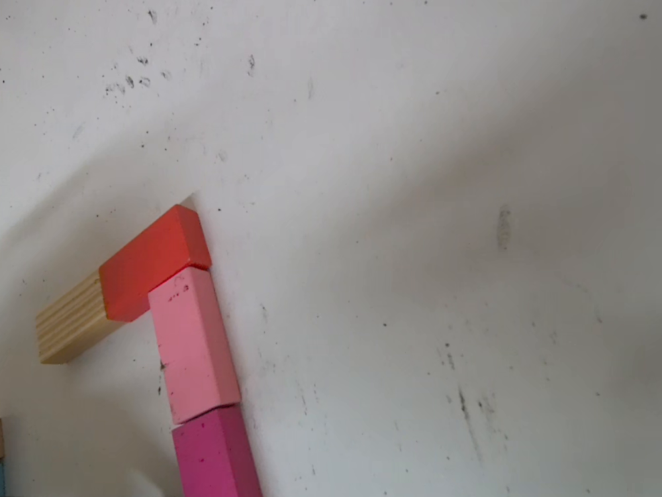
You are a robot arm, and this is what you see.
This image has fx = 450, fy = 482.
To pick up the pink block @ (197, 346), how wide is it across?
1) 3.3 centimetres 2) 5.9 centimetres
1

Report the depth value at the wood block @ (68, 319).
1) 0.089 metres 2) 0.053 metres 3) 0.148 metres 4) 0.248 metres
4

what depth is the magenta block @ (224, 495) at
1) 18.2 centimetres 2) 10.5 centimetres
1

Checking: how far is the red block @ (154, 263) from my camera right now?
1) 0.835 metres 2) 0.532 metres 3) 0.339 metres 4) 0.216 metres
4

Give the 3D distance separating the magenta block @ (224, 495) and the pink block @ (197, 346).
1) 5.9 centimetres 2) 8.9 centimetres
1

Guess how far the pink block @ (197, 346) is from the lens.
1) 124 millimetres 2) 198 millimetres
2

